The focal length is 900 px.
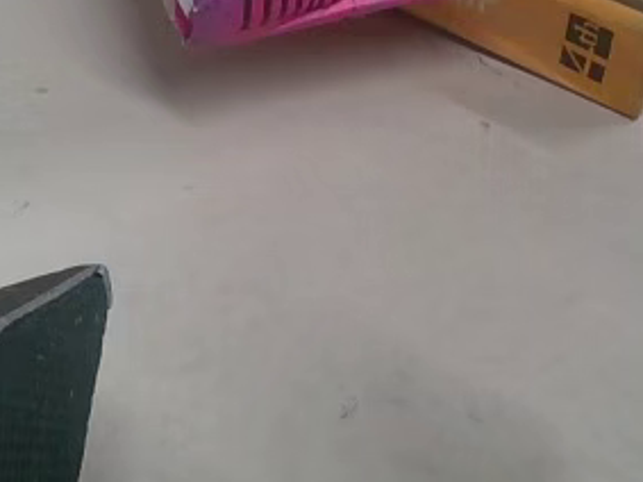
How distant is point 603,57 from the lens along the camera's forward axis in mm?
203

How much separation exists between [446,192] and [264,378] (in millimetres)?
61

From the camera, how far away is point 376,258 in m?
0.17

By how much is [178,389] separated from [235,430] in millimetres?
12

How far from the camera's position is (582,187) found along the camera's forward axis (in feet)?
0.63

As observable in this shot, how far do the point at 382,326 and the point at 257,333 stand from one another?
22 millimetres

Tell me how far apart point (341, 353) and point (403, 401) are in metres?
0.01

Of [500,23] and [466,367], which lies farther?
[500,23]

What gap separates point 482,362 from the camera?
0.16 m

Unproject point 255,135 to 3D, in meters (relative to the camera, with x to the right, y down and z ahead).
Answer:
(-0.014, -0.023, 0.197)

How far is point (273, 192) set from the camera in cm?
18.5

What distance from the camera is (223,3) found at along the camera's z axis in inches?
6.74

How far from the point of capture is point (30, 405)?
7.9 cm

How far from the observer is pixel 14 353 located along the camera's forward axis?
0.08m

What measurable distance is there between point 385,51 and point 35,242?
0.322ft

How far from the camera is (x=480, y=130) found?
20.3 cm

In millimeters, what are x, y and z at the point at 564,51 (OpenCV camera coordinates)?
(56, -44, 207)

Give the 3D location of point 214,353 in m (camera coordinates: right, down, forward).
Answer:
(-0.018, 0.019, 0.155)

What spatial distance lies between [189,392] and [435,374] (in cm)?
4.2
